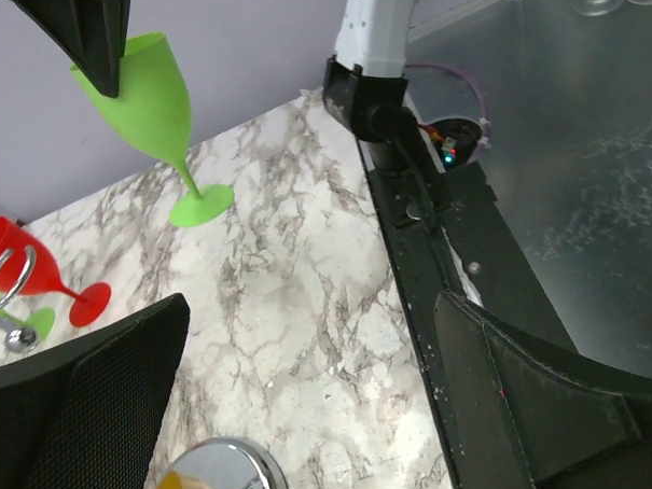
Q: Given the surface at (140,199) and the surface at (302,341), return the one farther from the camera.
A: The surface at (140,199).
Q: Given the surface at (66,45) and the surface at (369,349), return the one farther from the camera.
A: The surface at (369,349).
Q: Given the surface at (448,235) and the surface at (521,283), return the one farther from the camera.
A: The surface at (448,235).
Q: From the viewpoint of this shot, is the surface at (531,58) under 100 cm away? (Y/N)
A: Y.
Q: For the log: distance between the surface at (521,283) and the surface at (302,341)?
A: 22.3 cm.
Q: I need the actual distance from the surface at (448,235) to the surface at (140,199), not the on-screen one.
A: 54.5 cm.
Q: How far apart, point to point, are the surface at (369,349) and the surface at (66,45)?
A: 35.1 cm.
